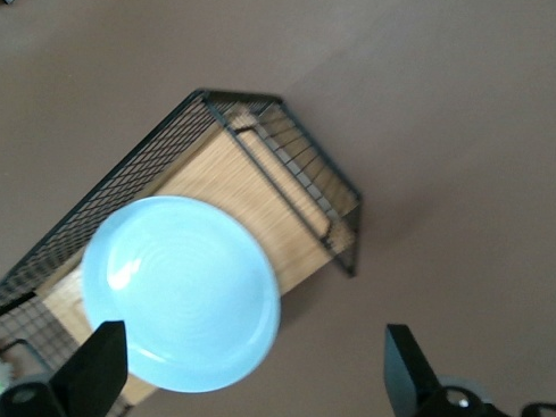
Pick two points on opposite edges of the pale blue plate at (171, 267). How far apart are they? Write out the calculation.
True span: about 18.1 cm
Edges: (114, 213), (249, 372)
Span in pixels = sqrt((249 - 114)^2 + (372 - 213)^2) = 209 px
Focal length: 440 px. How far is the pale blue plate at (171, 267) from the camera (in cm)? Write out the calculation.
Depth = focal length * true span / span in pixels = 440 * 18.1 / 209 = 38.1 cm
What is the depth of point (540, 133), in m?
0.471
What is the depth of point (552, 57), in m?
0.456
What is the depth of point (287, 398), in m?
0.587
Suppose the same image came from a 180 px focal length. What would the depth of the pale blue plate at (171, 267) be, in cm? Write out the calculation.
Depth = focal length * true span / span in pixels = 180 * 18.1 / 209 = 15.6 cm
